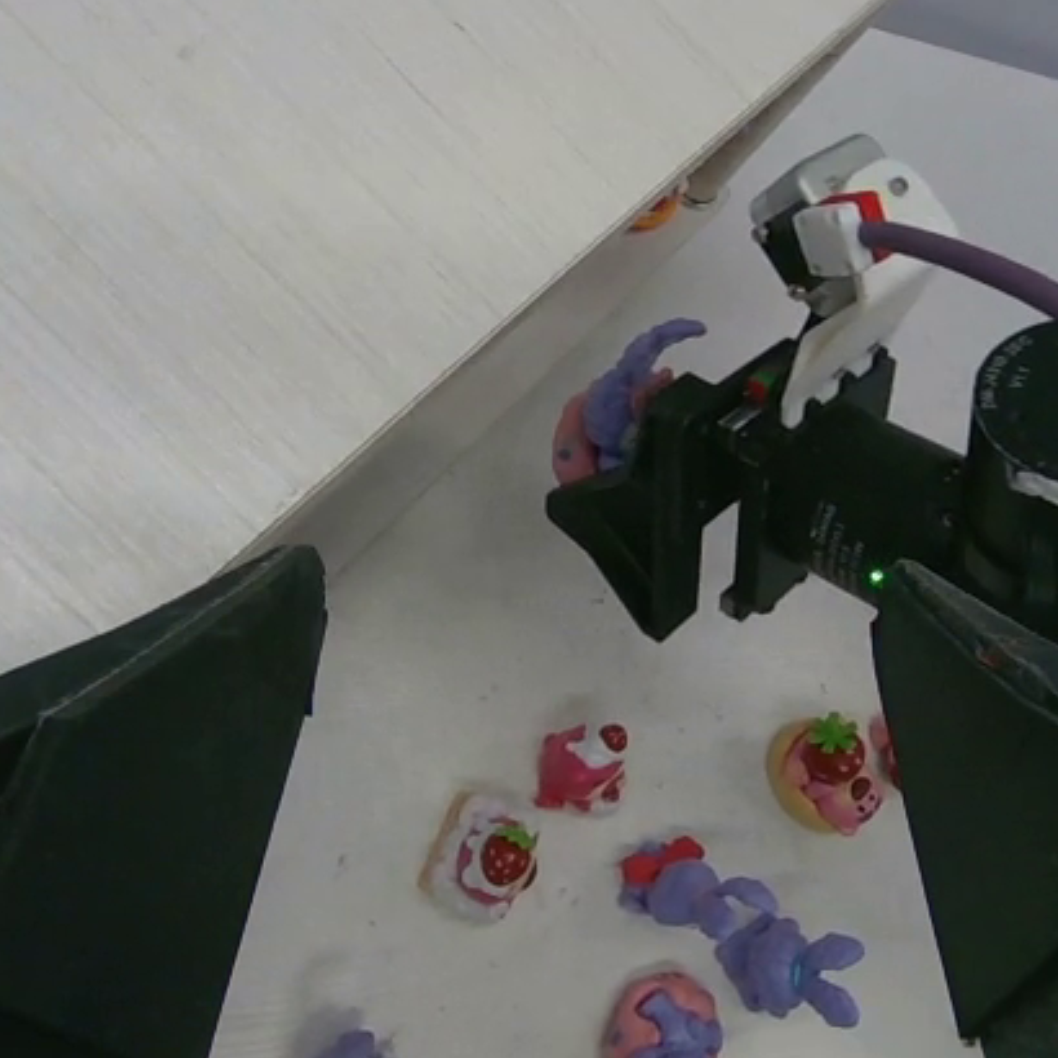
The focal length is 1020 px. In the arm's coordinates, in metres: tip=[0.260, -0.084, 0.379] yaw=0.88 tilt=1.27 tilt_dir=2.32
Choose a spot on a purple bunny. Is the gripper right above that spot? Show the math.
Purple bunny: pixel (770, 958)
Where the gripper would land: (550, 604)
Offset right in the image ≈ 0.217 m
Offset up in the image ≈ -0.089 m
Image right, in the arm's axes = (cos(yaw), sin(yaw)) = (cos(0.88), sin(0.88)) = (0.637, 0.771)
Image up, in the arm's axes = (-sin(yaw), cos(yaw)) = (-0.771, 0.637)
Move = offset right × image right + offset up × image up = 0.217 × (0.637, 0.771) + (-0.089) × (-0.771, 0.637) = (0.207, 0.111) m
New position = tip + move = (0.260, -0.084) + (0.207, 0.111) = (0.467, 0.027) m
Distance to move = √(0.207² + 0.111²) = 0.235 m
Lined up (within 0.02 m)? 0.235 ≥ 0.02, so no
